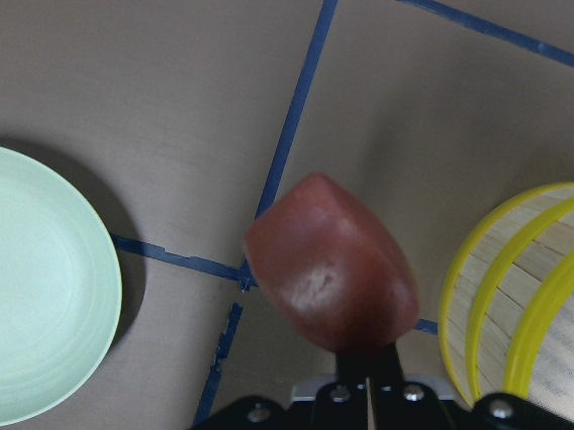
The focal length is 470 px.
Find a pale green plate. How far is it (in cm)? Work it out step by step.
Position in the image: (59, 264)
Edges: (60, 177), (60, 402)
Apparent size = 402 - 177 = 225 px
True size ≈ 16.0 cm
Distance = focal length × true size / apparent size = 470 × 16.0 / 225 = 33.4 cm
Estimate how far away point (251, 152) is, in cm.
35.3
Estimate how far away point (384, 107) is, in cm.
36.1
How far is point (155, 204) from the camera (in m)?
0.350
